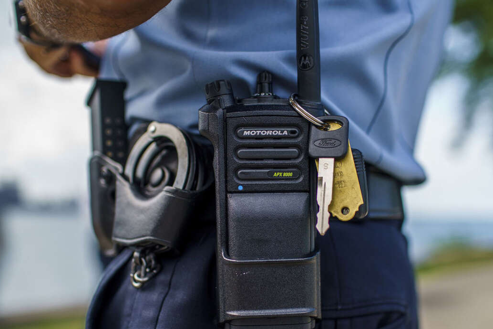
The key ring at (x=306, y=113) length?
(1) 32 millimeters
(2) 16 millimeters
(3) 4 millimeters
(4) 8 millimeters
1
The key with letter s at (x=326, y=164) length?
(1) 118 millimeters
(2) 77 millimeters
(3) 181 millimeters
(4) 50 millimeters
2
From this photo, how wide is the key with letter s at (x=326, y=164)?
22 millimeters.
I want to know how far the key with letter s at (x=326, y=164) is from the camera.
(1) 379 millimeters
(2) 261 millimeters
1
